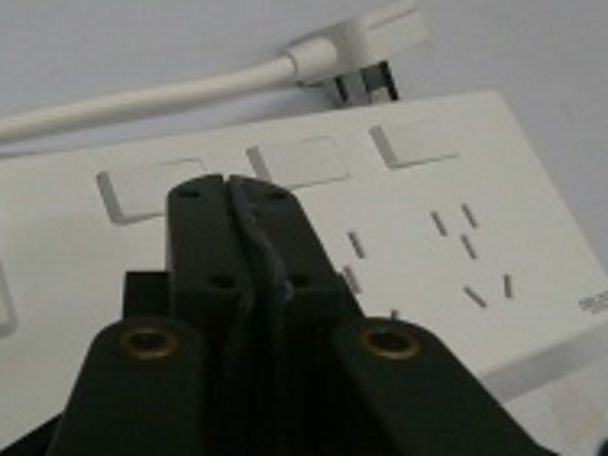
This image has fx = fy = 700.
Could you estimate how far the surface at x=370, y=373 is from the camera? about 0.072 metres
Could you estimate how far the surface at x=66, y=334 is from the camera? about 0.147 metres
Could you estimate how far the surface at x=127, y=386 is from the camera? about 0.065 metres
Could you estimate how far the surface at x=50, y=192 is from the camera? about 0.159 metres
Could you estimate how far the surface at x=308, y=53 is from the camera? about 0.219 metres
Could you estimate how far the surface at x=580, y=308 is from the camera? about 0.223 metres
